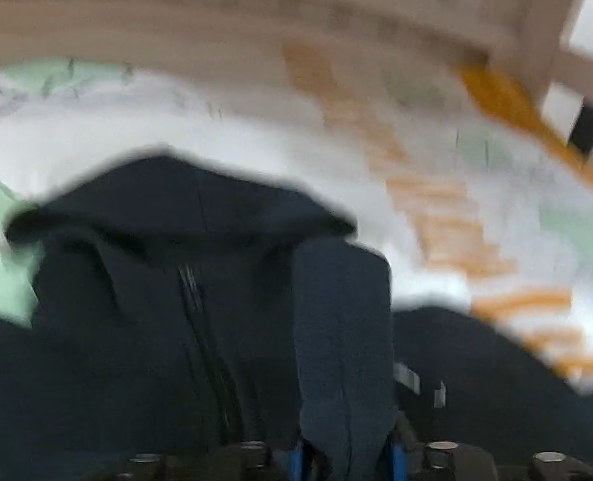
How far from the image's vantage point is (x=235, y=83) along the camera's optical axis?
0.63 meters

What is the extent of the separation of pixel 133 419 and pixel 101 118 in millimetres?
344

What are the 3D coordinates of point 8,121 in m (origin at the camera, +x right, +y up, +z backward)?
(-0.266, 0.118, -0.382)

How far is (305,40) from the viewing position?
96.9 centimetres

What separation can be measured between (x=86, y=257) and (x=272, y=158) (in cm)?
26.0

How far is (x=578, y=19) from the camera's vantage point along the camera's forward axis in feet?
3.56

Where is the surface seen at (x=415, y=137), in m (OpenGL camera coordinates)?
(0.160, 0.146, -0.649)

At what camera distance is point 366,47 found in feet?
3.44

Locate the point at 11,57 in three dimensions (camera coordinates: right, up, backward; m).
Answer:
(-0.421, 0.282, -0.589)

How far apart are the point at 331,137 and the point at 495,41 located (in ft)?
2.75

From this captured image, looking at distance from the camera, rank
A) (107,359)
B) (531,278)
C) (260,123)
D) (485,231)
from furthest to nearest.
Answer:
(260,123), (485,231), (531,278), (107,359)

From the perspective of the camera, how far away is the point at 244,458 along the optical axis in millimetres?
91

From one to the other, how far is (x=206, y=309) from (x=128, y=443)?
78 millimetres

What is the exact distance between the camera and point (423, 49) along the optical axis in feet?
3.63

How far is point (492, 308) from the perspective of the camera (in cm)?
31.9

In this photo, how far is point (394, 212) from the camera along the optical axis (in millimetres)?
420

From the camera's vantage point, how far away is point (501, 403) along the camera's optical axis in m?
0.20

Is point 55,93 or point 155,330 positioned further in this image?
point 55,93

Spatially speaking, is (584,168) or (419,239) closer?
(419,239)

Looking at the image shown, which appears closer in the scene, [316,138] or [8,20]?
[316,138]

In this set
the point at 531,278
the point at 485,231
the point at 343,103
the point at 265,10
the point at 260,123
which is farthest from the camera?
the point at 265,10

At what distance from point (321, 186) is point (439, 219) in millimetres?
111

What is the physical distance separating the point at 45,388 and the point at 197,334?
0.230 feet
